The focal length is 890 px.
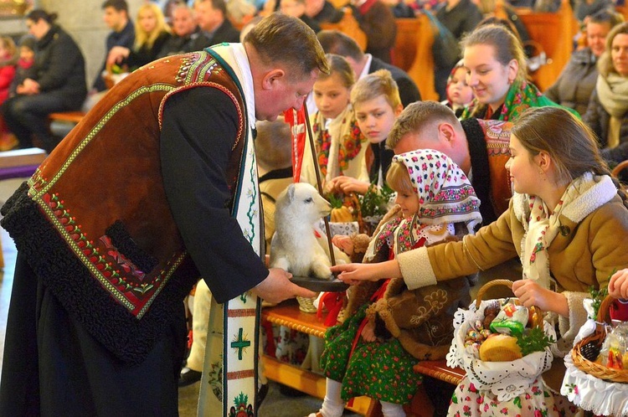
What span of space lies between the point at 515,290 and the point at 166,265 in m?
1.03

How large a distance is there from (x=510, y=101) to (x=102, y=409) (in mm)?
2401

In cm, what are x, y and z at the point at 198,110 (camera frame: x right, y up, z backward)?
(-32, 28, -251)

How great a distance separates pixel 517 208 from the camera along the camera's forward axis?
113 inches

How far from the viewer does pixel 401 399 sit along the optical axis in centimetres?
300

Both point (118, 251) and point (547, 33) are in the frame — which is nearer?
point (118, 251)

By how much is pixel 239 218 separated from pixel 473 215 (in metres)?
0.89

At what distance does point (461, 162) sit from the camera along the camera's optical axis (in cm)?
342

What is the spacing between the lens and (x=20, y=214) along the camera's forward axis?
8.55ft

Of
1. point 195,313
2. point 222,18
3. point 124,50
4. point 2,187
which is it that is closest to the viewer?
point 195,313

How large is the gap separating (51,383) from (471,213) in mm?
1493

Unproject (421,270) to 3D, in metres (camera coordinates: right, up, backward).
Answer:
(0.36, -0.21, -3.01)

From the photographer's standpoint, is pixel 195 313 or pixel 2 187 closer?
pixel 195 313

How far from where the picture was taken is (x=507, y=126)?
3541mm

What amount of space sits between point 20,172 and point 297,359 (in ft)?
13.9

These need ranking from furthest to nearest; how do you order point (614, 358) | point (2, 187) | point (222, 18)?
point (222, 18) → point (2, 187) → point (614, 358)

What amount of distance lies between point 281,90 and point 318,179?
46 cm

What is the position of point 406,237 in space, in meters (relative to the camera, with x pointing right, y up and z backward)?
(0.33, -0.10, -3.14)

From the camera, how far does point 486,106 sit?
14.0ft

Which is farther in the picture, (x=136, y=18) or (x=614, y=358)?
(x=136, y=18)

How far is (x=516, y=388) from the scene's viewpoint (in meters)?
2.58

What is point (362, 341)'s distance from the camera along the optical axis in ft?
10.3

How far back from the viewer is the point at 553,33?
331 inches
